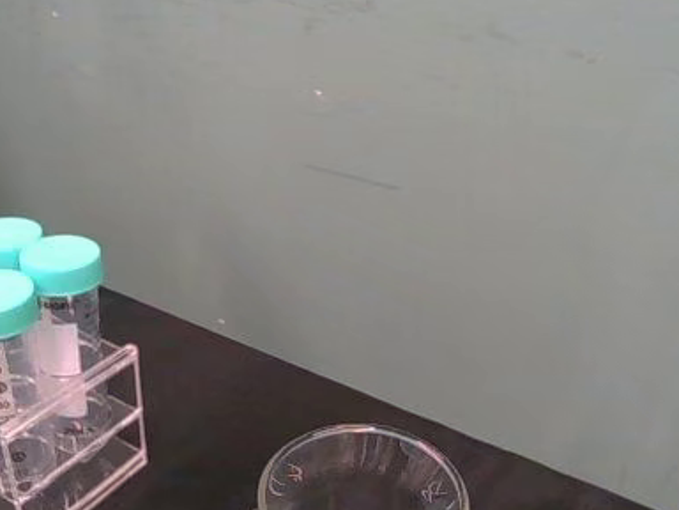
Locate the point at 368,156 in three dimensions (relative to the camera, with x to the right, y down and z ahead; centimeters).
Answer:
(3.2, -10.8, 77.9)

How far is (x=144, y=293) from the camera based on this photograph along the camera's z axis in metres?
1.073

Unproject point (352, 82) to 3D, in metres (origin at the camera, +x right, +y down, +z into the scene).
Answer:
(0.014, -0.183, 0.752)

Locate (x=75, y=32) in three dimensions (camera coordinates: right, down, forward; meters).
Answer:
(-0.345, -0.289, 0.912)

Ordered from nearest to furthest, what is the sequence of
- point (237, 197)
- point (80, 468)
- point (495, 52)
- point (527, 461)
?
point (80, 468) → point (527, 461) → point (495, 52) → point (237, 197)

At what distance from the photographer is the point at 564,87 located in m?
0.649

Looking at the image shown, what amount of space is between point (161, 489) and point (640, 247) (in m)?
0.519

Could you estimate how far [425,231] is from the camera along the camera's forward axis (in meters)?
0.785

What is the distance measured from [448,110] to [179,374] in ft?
1.370

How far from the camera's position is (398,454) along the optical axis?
0.152 metres

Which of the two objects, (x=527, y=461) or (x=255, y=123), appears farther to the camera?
(x=255, y=123)

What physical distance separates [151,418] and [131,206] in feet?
2.167

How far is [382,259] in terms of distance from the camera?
2.712 ft

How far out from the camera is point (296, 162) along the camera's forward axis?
83.0 centimetres

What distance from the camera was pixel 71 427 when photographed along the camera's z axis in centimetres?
31.4

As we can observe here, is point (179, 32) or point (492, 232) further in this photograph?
point (179, 32)

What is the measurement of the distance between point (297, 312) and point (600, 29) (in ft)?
1.648

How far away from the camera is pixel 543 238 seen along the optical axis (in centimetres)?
72.0

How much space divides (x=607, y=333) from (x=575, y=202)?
14.8cm

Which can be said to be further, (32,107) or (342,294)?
(32,107)

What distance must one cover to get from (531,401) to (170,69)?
590mm

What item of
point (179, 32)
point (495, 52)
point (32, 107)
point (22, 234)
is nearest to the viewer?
point (22, 234)

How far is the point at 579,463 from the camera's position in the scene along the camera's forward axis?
2.693 ft
